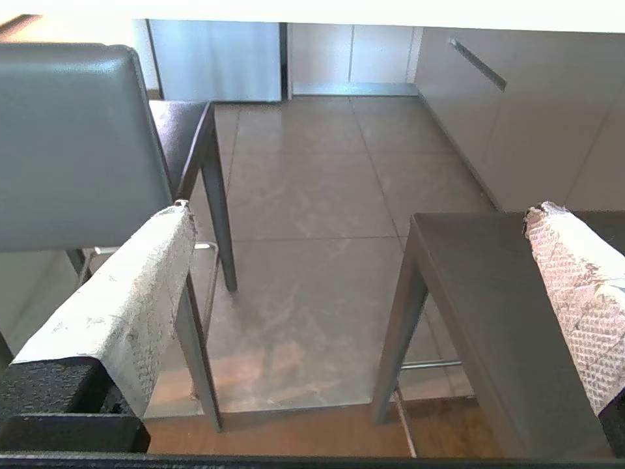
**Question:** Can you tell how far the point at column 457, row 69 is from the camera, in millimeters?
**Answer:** 1773 millimeters

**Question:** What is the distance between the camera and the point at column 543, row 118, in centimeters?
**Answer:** 118.3 centimeters

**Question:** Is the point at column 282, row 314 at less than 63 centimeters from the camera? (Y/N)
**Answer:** N

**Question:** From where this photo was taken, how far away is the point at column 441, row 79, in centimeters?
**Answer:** 194.3 centimeters

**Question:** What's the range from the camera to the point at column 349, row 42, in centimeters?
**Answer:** 219.5 centimeters

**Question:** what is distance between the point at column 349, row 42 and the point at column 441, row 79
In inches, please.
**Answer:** 21.8 inches

